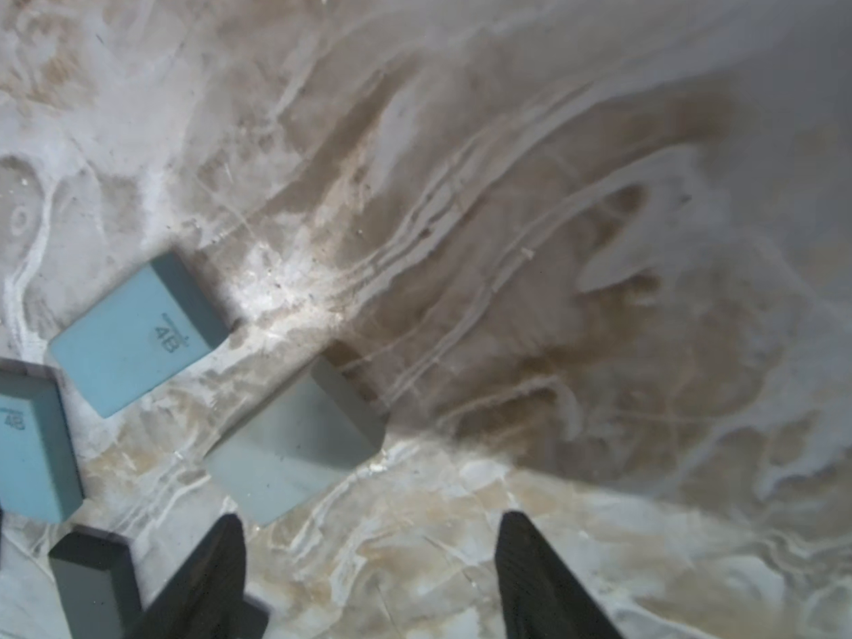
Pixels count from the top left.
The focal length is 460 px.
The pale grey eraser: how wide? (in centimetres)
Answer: 2.5 centimetres
